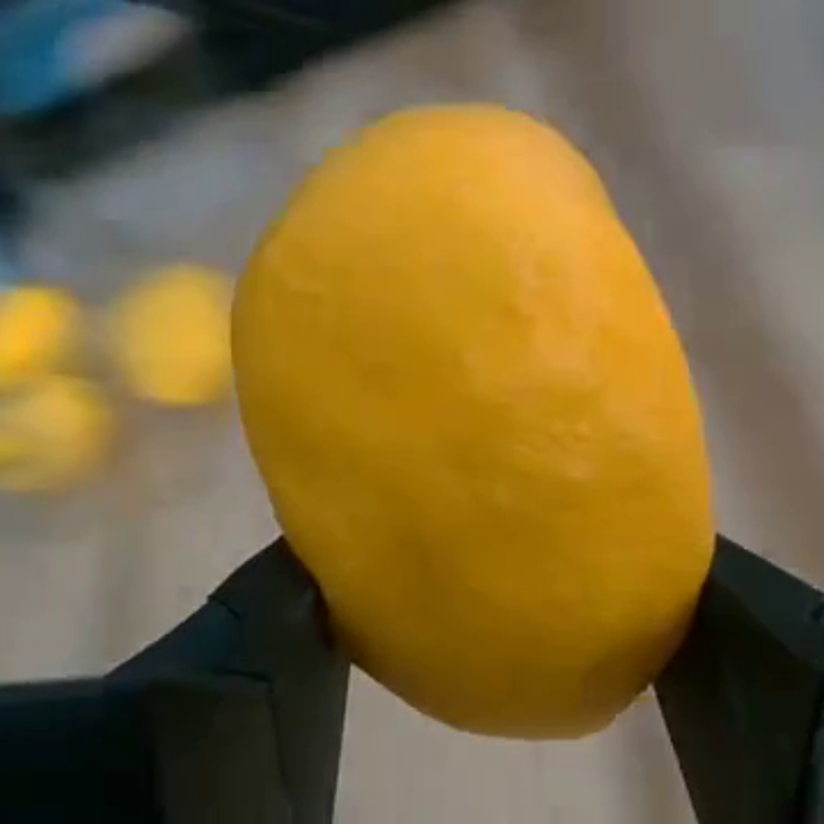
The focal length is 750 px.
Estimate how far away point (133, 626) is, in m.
0.31
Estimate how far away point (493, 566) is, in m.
0.08
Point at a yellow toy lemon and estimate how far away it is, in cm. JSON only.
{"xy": [465, 385], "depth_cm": 7.3}
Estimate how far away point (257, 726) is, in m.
0.06
